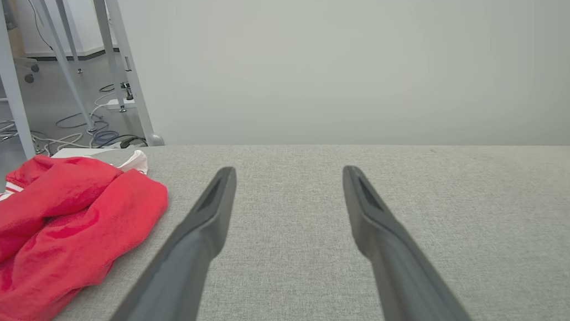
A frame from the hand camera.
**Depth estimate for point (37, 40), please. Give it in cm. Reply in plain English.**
Estimated at 239.5 centimetres.

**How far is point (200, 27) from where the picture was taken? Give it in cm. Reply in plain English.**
I'd say 58.2 centimetres.

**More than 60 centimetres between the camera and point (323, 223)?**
Nope.

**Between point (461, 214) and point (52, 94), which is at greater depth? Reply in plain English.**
point (52, 94)

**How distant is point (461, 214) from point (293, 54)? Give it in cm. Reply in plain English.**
approx 45.5 centimetres

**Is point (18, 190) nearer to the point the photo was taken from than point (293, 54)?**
Yep.

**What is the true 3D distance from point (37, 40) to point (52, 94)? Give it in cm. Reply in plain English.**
I get 117.8 centimetres.

